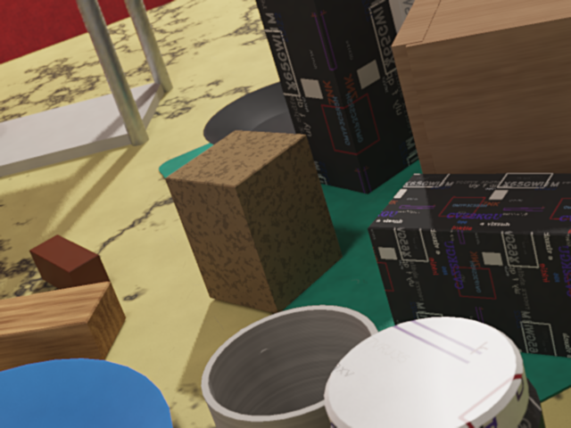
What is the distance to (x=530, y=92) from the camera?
1.731 ft

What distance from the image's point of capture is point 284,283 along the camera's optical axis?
626 millimetres

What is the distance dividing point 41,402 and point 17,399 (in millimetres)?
18

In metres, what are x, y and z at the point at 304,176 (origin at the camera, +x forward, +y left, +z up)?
(0.630, -0.012, 0.024)

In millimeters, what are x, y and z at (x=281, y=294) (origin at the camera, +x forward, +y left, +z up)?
(625, 3, -52)

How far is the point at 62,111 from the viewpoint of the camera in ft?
3.747

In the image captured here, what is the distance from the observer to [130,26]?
1.496 meters

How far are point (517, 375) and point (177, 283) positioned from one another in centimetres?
42.4

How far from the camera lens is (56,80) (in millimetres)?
1330

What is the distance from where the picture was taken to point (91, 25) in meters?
0.942

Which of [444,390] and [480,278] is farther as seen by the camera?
[480,278]

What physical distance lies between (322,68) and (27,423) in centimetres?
32.0

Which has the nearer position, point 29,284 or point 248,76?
point 29,284

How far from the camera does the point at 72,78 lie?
1314mm

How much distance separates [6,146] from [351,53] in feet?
1.712

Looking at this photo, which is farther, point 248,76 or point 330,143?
point 248,76

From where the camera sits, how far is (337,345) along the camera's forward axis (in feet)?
1.480
